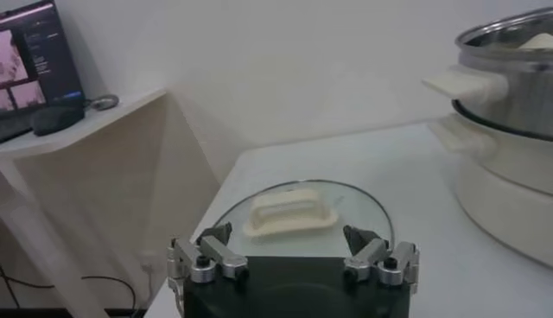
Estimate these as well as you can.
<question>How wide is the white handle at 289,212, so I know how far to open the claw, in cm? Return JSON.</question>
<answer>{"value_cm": 5.5}</answer>
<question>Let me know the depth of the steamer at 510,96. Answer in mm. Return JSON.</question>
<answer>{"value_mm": 248}</answer>
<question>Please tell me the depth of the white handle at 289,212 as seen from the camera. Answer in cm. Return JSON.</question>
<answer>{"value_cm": 39.8}</answer>
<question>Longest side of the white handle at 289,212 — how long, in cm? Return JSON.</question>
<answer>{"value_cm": 11.8}</answer>
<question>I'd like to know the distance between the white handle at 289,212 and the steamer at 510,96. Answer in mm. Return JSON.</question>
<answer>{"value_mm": 273}</answer>
